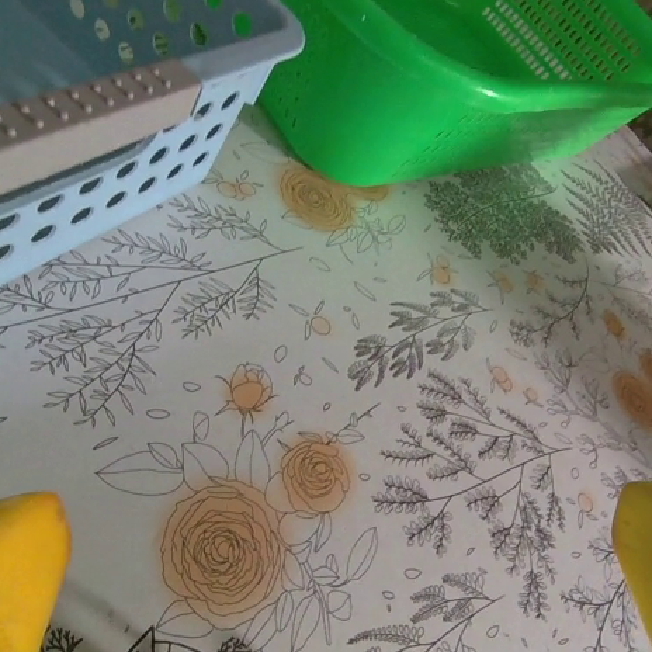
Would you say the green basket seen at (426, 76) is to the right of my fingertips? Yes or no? yes
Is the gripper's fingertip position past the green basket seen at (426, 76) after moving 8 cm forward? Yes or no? no
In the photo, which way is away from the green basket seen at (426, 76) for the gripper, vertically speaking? down
